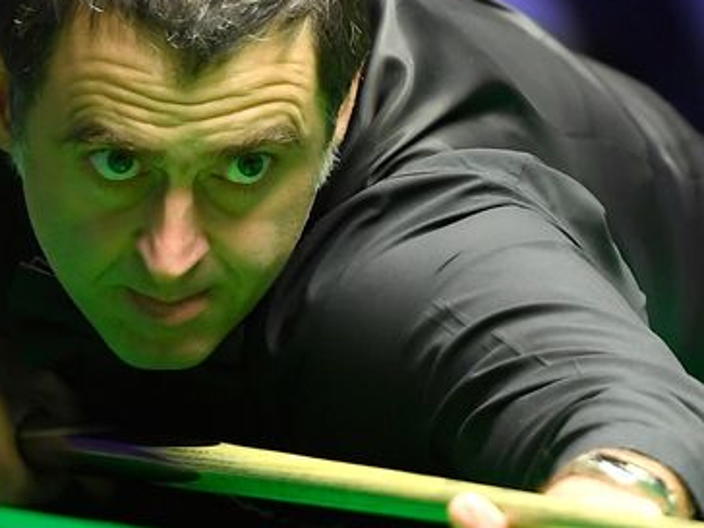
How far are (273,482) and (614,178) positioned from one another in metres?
1.50

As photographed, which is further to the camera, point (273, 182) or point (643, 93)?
point (643, 93)

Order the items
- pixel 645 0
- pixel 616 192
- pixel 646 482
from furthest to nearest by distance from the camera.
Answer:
pixel 645 0 > pixel 616 192 > pixel 646 482

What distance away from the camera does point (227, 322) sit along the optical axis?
4821 mm

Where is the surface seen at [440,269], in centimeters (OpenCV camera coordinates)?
(8, 1, 470)

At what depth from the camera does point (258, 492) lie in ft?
15.1

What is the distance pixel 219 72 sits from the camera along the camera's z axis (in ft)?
14.8

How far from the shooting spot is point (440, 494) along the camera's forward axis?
4.02m

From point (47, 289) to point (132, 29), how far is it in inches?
33.5

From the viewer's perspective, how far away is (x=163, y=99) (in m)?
4.49

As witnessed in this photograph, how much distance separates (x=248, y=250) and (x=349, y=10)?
0.29 metres

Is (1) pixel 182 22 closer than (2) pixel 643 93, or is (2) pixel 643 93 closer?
(1) pixel 182 22

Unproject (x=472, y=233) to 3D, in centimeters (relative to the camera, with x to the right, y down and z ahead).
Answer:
(11, -3, 477)

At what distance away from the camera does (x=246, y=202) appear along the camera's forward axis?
182 inches

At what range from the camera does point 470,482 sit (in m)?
4.43

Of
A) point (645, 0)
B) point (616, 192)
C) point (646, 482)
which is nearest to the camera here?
point (646, 482)

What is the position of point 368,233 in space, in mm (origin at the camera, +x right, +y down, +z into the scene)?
(15, -29, 4930)

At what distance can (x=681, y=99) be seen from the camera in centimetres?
1327

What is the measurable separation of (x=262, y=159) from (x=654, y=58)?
872cm

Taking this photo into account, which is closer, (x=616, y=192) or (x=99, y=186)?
(x=99, y=186)

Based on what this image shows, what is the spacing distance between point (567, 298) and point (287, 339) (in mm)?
489

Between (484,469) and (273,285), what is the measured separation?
57cm

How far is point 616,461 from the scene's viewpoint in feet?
13.4
